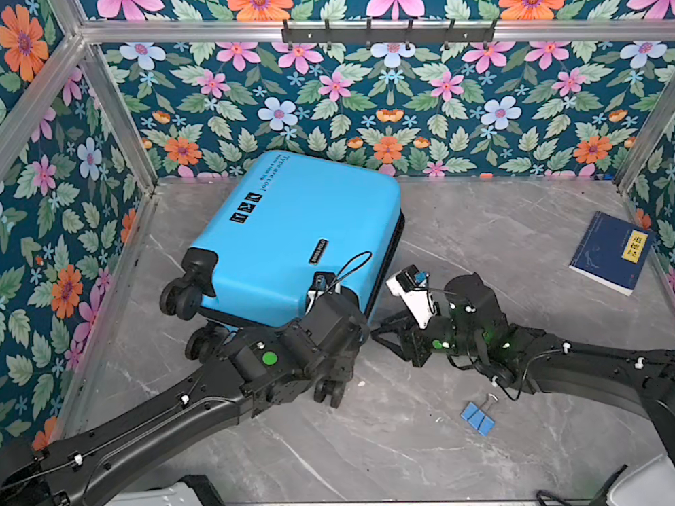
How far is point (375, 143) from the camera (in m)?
1.184
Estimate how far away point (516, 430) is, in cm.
85.9
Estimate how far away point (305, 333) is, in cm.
57.3
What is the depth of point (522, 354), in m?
0.647
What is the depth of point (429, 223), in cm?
114.0
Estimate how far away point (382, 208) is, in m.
0.910
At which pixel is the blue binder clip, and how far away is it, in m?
(479, 418), 0.847 m
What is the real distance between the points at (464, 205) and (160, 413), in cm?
86.4
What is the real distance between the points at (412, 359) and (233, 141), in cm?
69.3
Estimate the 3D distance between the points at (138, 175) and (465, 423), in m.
0.931
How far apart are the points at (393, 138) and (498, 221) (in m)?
0.311
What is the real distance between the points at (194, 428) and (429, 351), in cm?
39.8
